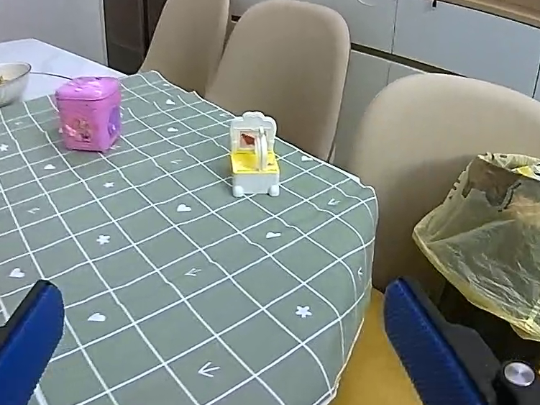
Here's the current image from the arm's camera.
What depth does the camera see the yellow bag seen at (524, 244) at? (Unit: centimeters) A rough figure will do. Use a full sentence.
Along the camera's viewing axis, the yellow bag seen at (524, 244) is 40cm out.
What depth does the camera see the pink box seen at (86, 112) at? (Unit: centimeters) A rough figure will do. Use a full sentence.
Along the camera's viewing axis, the pink box seen at (86, 112) is 58cm out.
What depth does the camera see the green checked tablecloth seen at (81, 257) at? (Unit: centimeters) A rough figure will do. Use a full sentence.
Along the camera's viewing axis, the green checked tablecloth seen at (81, 257) is 42cm out.
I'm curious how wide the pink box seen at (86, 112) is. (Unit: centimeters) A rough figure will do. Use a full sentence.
Width-wise, the pink box seen at (86, 112) comes in at 9cm.
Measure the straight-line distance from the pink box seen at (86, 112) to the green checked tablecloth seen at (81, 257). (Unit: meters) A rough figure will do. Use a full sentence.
The vector from the pink box seen at (86, 112) to the green checked tablecloth seen at (81, 257) has a length of 0.23m.
